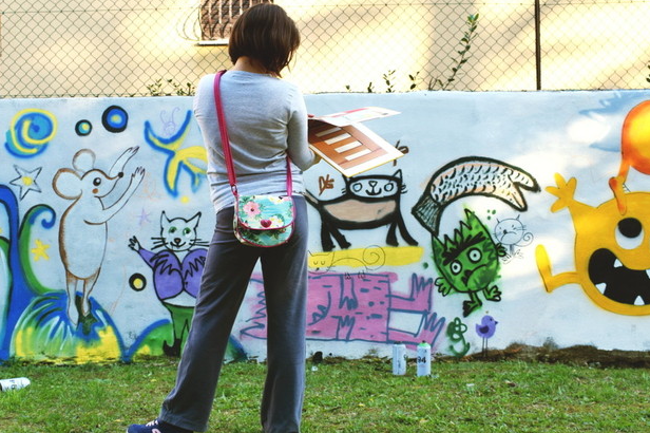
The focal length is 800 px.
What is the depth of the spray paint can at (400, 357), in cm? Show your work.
Edges: (399, 343), (399, 375)
True span ≈ 20.1 cm
Span in the image = 375 − 343 = 32 px
Distance = focal length × true span ÷ span in the image = 800 × 20.1 ÷ 32 = 502.5 cm
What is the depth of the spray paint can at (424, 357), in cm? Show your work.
Edges: (425, 342), (423, 376)
True span ≈ 21.1 cm
Span in the image = √((425 − 423)² + (376 − 342)²) = 34 px
Distance = focal length × true span ÷ span in the image = 800 × 21.1 ÷ 34 = 496.5 cm
